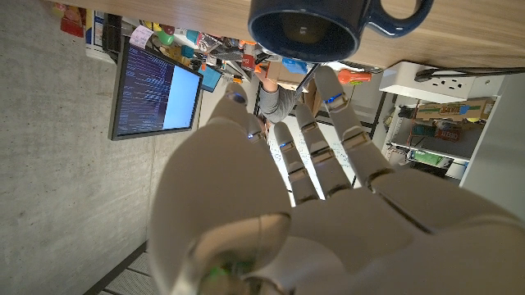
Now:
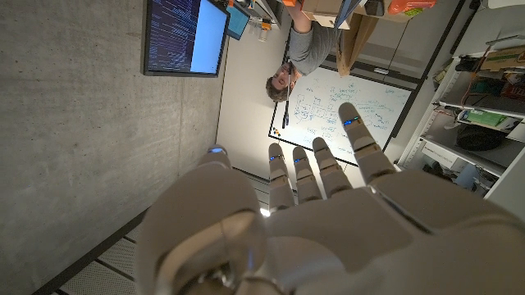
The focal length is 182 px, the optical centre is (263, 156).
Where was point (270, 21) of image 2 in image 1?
[241, 77]
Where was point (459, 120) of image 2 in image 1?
[409, 158]
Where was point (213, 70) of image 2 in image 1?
[187, 125]
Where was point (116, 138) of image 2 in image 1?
[74, 199]
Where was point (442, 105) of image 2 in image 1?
[393, 145]
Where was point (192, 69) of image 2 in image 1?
[164, 127]
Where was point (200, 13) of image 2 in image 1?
[173, 78]
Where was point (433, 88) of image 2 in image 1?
[384, 130]
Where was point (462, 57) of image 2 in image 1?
[401, 107]
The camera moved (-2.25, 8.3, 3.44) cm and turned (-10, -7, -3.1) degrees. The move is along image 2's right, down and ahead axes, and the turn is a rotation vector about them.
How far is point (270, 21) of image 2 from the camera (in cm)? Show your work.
Same point in image 1: (241, 77)
Lens distortion: small, but non-square pixels can throw off triangulation
Depth by eye ≈ 172.3 cm
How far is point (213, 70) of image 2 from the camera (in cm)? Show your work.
Same point in image 1: (187, 125)
Lens distortion: small, but non-square pixels can throw off triangulation
Depth by eye ≈ 122.3 cm
